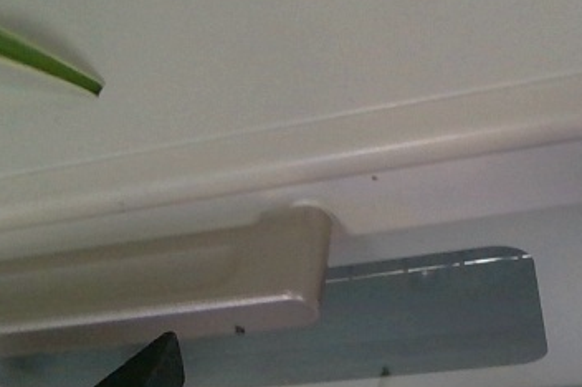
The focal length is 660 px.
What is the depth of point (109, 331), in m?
0.152
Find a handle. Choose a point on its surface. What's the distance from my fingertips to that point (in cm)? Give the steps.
Where the fingertips would meet: at (434, 349), depth ≈ 10.0 cm
Handle: at (243, 280), depth ≈ 14.5 cm
Forward = object depth - fingertip depth = 14.5 - 10.0 = 4.5 cm
Right of the fingertips ≈ -3.8 cm
Down from the fingertips ≈ -0.5 cm
Straight-line distance = sqrt(forward^2 + right^2 + down^2) = sqrt(4.5^2 + (-3.8)^2 + (-0.5)^2) = 5.9 cm
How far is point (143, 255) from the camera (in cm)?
15.9
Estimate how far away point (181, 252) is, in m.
0.156
